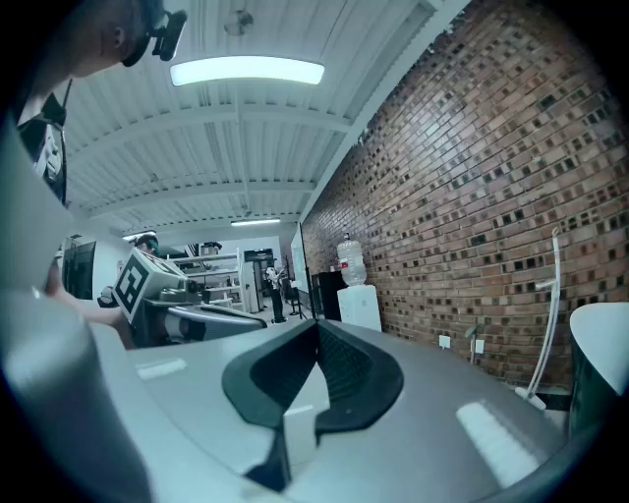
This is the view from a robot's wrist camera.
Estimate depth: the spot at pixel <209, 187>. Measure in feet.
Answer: 7.5 feet
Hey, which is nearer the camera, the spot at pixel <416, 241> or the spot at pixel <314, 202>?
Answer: The spot at pixel <416, 241>
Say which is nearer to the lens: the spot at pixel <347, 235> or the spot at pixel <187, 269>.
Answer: The spot at pixel <347, 235>
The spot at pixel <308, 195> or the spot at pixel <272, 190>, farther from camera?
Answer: The spot at pixel <308, 195>
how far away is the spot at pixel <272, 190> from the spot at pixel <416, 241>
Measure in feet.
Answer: 8.4 feet
